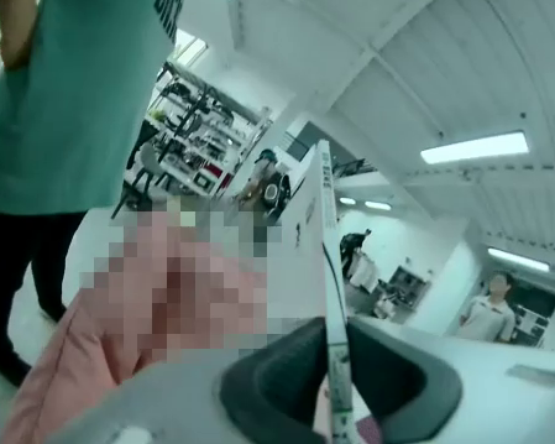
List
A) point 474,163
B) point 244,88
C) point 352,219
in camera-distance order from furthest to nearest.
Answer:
point 352,219 → point 244,88 → point 474,163

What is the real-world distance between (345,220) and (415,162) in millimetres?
2867

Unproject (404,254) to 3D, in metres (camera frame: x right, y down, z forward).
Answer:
(2.648, 0.688, 3.290)

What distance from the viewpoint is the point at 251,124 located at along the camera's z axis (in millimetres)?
2535

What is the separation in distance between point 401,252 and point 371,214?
5.065 feet

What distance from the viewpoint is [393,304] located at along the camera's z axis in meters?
2.66

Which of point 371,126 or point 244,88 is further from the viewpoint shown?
point 244,88

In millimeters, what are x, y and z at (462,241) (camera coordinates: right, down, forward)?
(3354, 358, 2350)

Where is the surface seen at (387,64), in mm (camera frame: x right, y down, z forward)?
(956, -1552, 1279)

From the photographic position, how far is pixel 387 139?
2.47 metres

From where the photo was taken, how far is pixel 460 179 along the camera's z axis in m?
1.54

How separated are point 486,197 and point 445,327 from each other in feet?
9.28

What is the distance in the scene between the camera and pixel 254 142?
2701 mm

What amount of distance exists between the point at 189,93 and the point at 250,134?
42.20 inches

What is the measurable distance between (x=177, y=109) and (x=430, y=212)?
4833 mm

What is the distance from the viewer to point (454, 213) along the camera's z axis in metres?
2.62

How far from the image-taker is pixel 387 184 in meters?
3.37

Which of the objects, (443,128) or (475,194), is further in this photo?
(475,194)

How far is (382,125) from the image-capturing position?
2271 mm

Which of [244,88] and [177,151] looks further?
[244,88]

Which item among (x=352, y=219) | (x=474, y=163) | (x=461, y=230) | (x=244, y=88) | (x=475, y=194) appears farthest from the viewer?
(x=352, y=219)

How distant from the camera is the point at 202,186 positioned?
2435 millimetres

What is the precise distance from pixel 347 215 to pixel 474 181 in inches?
145.39
